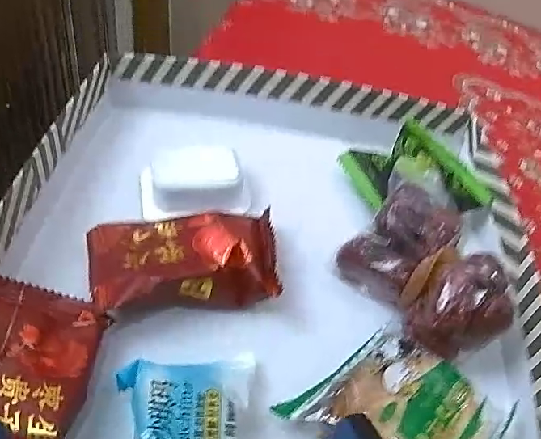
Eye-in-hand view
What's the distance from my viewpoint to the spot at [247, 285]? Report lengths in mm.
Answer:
Around 187 mm.
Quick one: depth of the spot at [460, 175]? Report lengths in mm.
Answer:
Around 248 mm.
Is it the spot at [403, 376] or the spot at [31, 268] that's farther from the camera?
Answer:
The spot at [31, 268].
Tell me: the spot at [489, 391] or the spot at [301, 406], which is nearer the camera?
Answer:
The spot at [301, 406].
